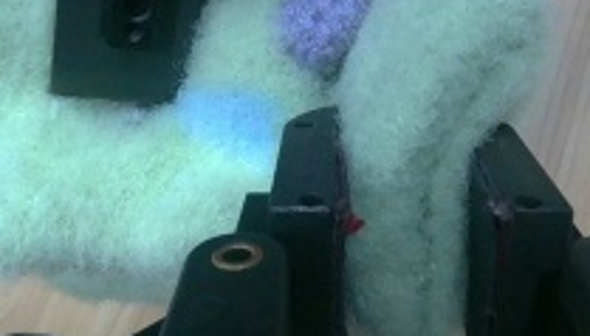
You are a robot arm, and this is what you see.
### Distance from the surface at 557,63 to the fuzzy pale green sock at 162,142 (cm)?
17.3

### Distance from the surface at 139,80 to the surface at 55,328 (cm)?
22.9

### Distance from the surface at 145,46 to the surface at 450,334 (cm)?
6.2

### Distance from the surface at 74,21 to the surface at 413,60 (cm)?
4.9

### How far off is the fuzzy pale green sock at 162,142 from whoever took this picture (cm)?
10.1

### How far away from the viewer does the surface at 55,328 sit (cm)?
29.2

